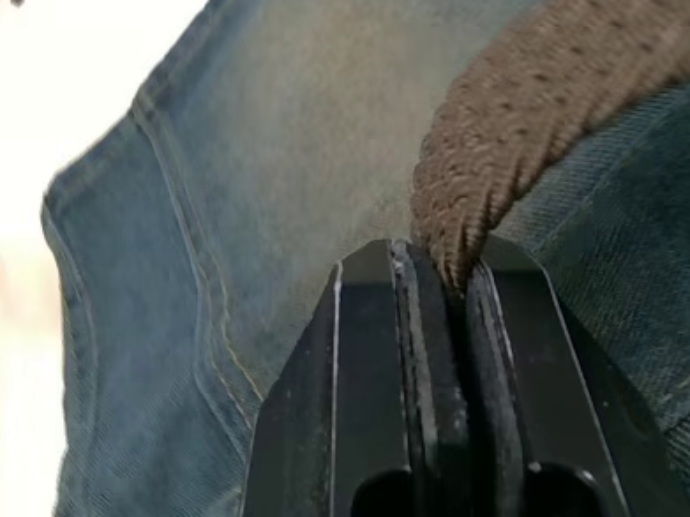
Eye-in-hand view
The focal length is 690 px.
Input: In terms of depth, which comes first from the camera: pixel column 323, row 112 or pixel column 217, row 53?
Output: pixel column 323, row 112
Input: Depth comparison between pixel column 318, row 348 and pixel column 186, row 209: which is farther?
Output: pixel column 186, row 209
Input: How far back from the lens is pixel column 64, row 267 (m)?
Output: 0.29
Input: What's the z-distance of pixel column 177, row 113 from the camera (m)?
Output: 0.28
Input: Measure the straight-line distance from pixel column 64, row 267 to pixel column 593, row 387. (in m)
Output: 0.27
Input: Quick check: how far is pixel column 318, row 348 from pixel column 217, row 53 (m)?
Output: 0.23
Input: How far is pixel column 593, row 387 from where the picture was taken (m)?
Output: 0.06
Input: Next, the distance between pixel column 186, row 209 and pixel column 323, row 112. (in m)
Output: 0.07
